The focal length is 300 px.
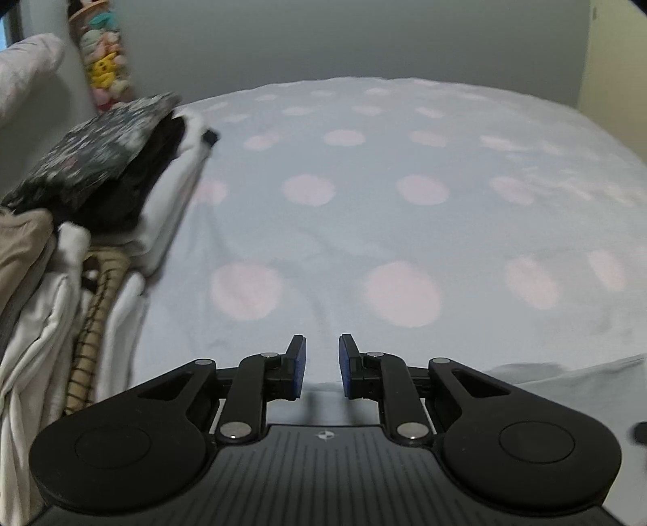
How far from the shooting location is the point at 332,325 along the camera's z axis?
0.25m

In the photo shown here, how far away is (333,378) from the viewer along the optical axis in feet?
0.73

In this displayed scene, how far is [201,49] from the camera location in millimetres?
1239

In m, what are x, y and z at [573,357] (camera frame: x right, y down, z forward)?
(0.238, 0.086, 0.204)

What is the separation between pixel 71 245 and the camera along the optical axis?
186 mm

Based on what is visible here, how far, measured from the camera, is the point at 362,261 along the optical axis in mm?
299

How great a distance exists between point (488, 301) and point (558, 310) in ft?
0.29

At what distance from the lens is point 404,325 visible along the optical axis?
248 millimetres

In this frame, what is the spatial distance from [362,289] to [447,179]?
0.24 metres

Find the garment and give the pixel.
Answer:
(566, 374)

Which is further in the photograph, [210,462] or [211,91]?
[211,91]

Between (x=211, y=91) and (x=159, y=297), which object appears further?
(x=211, y=91)

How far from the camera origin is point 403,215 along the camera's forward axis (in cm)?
34.3

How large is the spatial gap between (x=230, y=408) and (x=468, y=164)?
1.577 feet

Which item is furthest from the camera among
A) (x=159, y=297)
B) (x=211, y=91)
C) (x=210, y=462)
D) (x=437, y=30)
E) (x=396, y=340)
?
(x=211, y=91)

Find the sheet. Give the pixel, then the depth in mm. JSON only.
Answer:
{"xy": [364, 227], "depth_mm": 333}

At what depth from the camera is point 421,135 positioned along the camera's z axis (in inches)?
19.62

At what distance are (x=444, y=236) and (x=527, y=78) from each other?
1.90 metres

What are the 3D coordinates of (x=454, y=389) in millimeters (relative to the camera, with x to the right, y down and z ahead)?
(37, 34, 74)
